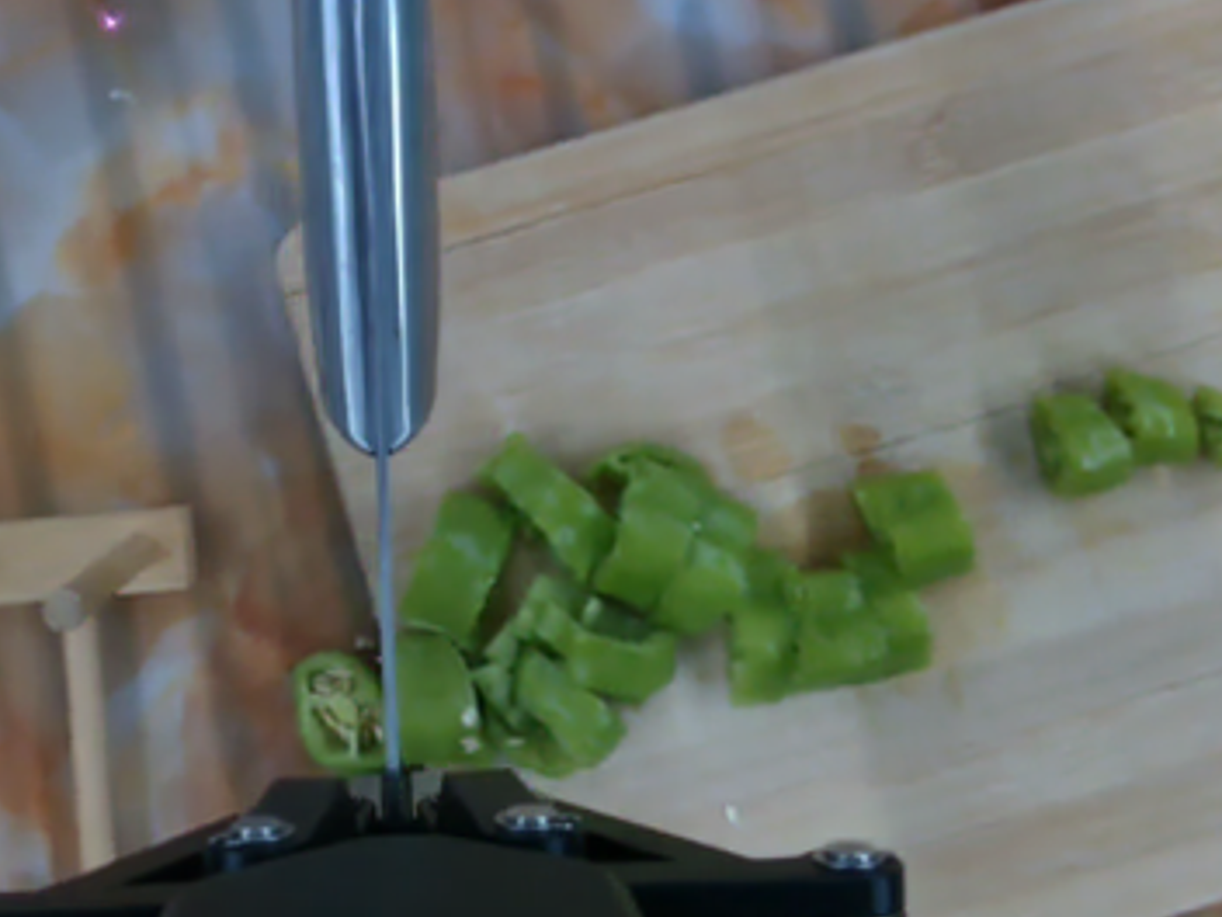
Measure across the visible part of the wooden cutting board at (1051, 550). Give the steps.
Actual size ≈ 23.8 cm
Edges: (901, 42), (1160, 914)
Apparent size = √((1160 - 901)² + (914 - 42)²) = 910 px
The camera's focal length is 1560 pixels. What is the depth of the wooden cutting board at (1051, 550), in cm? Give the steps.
Distance from the camera = focal length × actual size / apparent size = 1560 × 23.8 / 910 = 40.8 cm
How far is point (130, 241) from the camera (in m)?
0.427
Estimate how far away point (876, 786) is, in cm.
41.1
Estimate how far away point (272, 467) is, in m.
0.427
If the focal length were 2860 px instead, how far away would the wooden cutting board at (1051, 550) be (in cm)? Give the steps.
Distance from the camera = focal length × actual size / apparent size = 2860 × 23.8 / 910 = 74.8 cm
